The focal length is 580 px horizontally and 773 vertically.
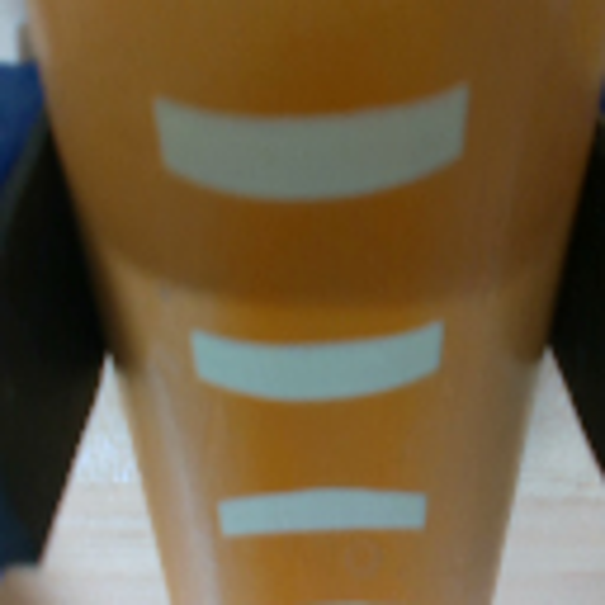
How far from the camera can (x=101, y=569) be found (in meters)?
0.13

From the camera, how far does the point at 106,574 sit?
0.428ft
